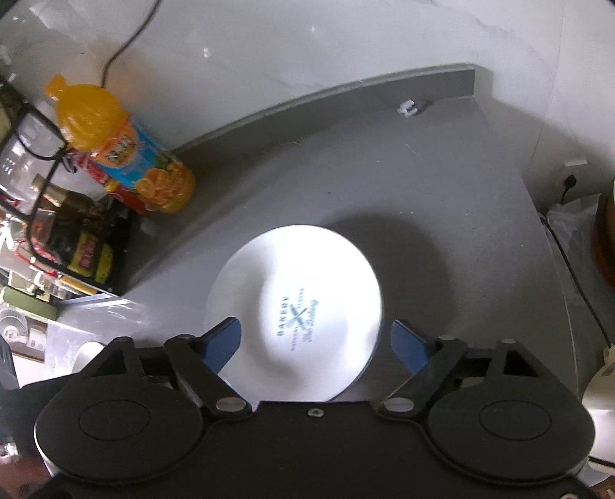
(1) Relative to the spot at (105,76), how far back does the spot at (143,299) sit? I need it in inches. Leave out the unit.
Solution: 5
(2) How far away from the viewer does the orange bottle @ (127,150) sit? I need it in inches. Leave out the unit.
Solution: 12
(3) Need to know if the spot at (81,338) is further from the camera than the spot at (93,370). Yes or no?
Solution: yes
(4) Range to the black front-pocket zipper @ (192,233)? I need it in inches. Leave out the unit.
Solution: not found
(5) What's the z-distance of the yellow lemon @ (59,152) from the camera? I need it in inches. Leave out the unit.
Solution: not visible
